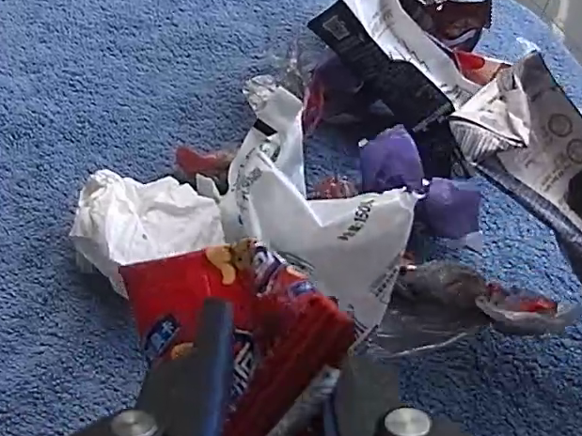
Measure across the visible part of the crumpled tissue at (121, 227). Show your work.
Actual size ≈ 5.6 cm
Opposite edges: (76, 252), (194, 189)
Size in the image = √((194 - 76)² + (252 - 189)²) = 134 px
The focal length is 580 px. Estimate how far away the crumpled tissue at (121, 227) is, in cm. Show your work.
Depth = focal length × actual size / size in the image = 580 × 5.6 / 134 = 24.2 cm
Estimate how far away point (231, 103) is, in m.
0.34
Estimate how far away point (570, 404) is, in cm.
23.4
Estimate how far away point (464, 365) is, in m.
0.24
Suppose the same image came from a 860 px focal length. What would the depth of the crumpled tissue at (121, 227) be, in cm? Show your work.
Depth = focal length × actual size / size in the image = 860 × 5.6 / 134 = 35.9 cm
